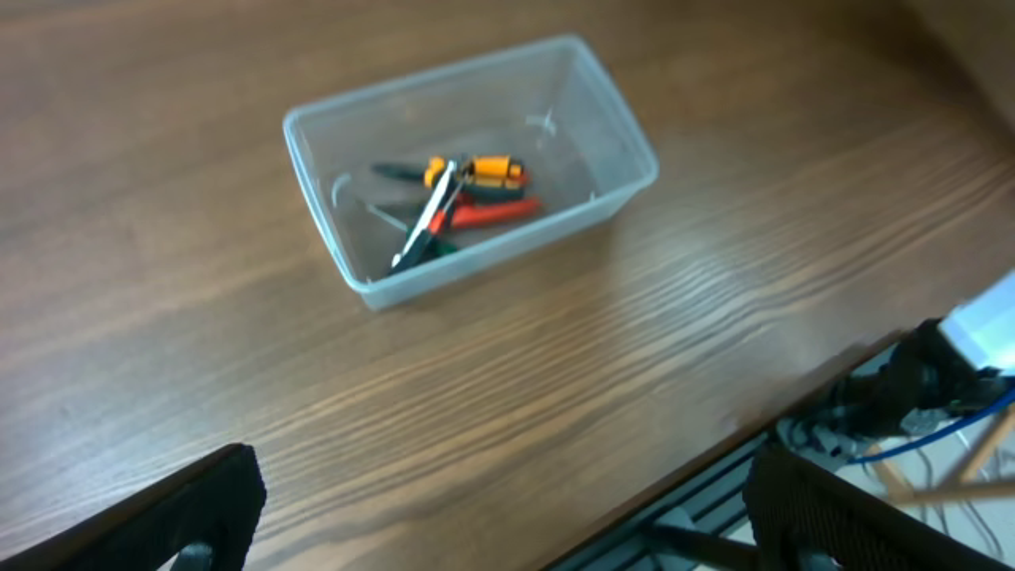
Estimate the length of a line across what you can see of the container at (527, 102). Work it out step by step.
True size: about 31.3 cm
Edge pixels: (315, 218), (620, 98)
Apparent size = sqrt((620 - 315)^2 + (218 - 98)^2) = 328 px
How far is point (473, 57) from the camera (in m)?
0.626
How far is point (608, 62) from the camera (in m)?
0.658
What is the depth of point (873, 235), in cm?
63.5
